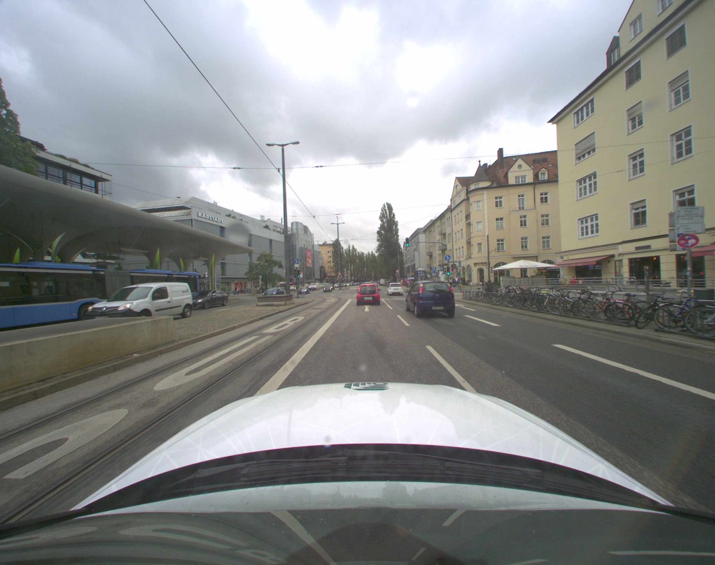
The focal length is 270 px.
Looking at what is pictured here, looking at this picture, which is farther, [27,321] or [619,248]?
[619,248]

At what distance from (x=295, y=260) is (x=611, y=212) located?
94.8 feet

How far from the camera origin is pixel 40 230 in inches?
656

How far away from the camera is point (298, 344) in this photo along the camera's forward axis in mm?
6589

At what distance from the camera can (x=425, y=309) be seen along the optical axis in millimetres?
10857

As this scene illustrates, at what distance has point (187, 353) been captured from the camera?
6.15 m

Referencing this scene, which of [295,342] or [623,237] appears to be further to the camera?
[623,237]

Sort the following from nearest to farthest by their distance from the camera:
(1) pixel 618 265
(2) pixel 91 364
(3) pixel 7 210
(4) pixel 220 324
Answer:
(2) pixel 91 364
(4) pixel 220 324
(3) pixel 7 210
(1) pixel 618 265

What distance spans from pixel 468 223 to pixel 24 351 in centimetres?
5806

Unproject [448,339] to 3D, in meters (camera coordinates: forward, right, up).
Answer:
(6.96, 2.23, -1.51)

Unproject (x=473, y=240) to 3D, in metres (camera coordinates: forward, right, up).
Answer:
(49.51, 20.48, 7.30)

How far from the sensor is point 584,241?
82.0 ft

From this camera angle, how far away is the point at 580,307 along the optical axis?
9.92 m

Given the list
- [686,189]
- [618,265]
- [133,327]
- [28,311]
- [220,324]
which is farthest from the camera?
[618,265]

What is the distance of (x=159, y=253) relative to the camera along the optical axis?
29474 millimetres

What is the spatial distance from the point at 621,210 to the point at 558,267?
21.8 ft

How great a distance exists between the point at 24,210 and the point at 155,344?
1738cm

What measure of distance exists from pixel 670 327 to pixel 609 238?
20.4 m

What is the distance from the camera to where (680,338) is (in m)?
6.37

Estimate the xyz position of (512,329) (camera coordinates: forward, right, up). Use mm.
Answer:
(8366, 4695, -1498)

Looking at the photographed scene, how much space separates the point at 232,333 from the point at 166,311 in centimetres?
557

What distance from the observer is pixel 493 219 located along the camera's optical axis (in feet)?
156

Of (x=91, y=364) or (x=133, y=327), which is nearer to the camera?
(x=91, y=364)
